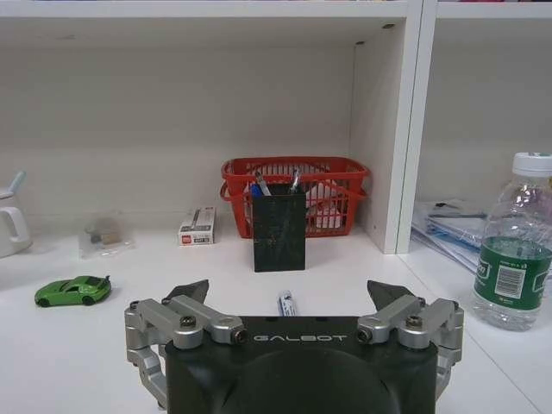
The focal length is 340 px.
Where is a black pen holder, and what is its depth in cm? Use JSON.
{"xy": [280, 211], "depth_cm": 44.7}
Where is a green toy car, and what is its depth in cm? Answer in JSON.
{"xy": [87, 291], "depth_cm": 39.3}
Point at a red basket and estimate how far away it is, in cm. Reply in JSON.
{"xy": [330, 178], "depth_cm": 54.2}
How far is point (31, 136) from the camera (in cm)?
67.4
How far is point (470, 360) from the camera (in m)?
0.31
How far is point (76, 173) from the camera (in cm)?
70.0
